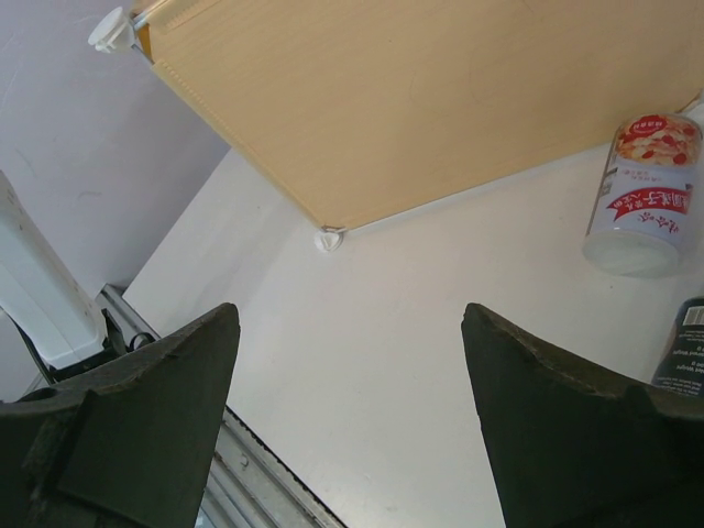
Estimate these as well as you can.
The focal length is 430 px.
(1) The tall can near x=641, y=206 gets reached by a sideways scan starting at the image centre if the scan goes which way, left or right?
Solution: Right.
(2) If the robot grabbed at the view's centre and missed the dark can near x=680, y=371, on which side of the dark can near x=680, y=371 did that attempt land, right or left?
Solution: Left.
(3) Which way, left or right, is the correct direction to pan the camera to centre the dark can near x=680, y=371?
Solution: Right.
